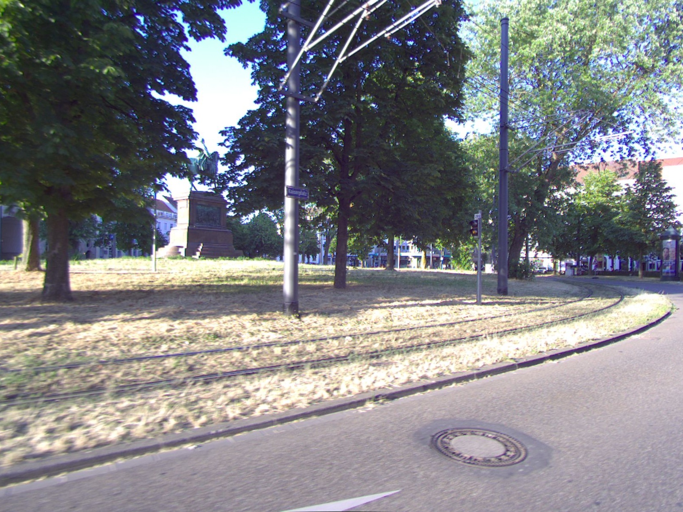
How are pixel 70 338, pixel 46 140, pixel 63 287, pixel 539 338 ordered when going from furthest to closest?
pixel 63 287 > pixel 46 140 > pixel 539 338 > pixel 70 338

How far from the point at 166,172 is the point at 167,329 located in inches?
166

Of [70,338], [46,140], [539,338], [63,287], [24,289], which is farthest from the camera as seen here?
[24,289]

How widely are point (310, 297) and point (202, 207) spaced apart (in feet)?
95.4

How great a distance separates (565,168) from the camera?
1048 inches

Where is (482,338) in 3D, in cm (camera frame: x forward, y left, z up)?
(820, -275, -155)

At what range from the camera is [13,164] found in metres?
9.21

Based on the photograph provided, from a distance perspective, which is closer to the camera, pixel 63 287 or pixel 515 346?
pixel 515 346

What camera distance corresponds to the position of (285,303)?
9925 millimetres

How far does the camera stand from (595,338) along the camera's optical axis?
8.36 m

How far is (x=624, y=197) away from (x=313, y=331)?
162 ft

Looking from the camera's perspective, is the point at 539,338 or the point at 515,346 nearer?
the point at 515,346

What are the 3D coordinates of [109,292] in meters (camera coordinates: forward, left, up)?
(11.85, 6.54, -1.00)

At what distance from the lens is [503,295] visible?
54.5ft

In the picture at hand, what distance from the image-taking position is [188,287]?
1364 cm

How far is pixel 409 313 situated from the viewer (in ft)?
37.2

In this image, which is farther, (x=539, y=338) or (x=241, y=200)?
(x=241, y=200)

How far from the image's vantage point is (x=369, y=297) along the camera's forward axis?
12.9 meters

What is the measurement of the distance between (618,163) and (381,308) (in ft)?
71.1

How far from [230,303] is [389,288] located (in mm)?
6731

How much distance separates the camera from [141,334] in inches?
300

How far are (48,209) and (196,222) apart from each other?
29.0 m

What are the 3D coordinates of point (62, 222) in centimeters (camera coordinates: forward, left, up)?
(1023, 678, 77)
